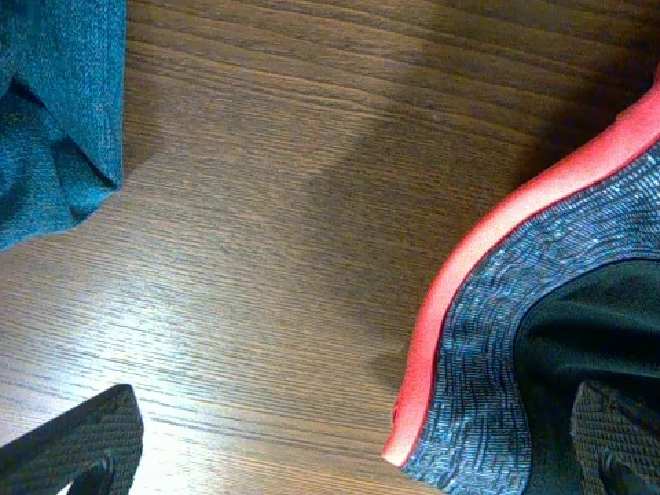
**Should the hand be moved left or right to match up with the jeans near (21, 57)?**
Left.

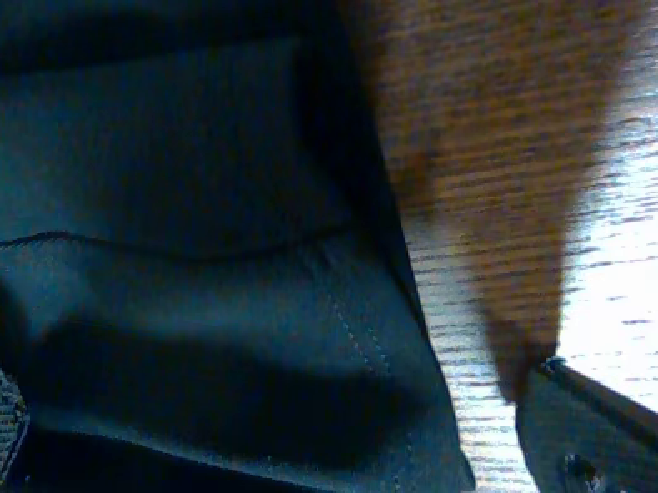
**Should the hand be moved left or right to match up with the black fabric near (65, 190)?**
Left.

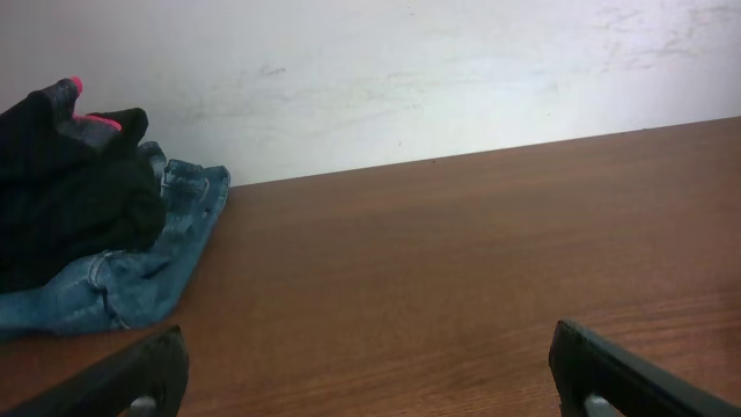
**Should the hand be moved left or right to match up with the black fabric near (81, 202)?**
Left.

